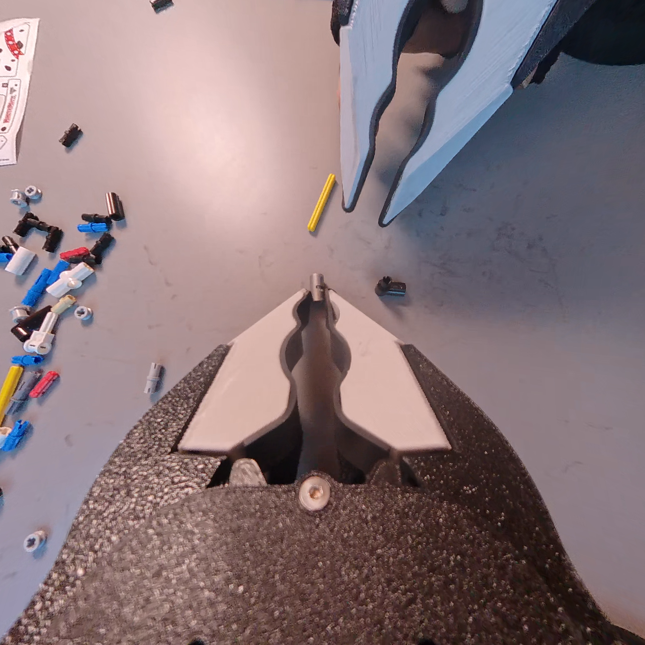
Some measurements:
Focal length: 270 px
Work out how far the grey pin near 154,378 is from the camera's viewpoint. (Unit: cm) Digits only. 14.4
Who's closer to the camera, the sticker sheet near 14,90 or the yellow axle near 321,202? yellow axle
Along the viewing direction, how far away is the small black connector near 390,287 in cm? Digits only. 14.6
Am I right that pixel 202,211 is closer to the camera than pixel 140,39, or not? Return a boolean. true
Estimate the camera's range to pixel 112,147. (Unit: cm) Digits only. 18.4
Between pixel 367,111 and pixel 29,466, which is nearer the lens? pixel 367,111
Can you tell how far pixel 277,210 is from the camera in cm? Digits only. 16.8
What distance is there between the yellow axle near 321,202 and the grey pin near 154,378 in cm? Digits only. 13.7
